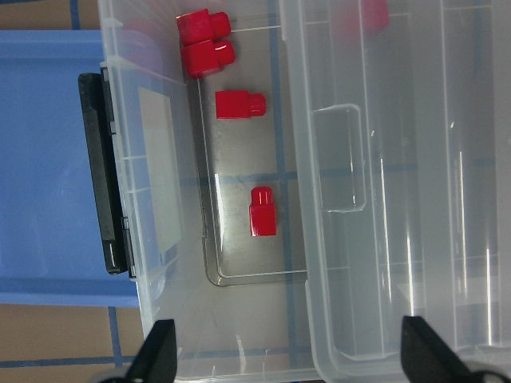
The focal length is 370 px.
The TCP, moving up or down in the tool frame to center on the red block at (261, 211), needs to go 5 millimeters up.
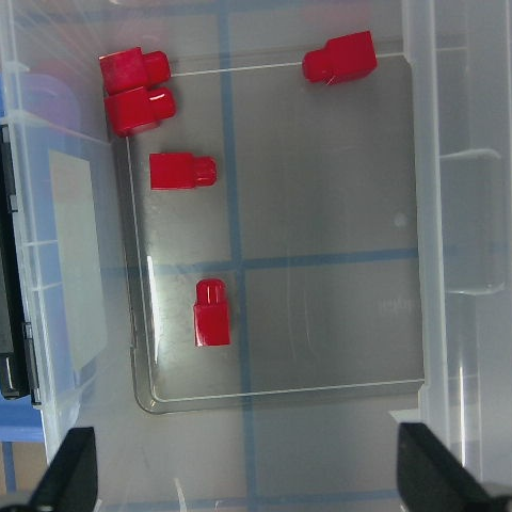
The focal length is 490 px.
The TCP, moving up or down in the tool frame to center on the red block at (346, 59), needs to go 197 millimeters up.
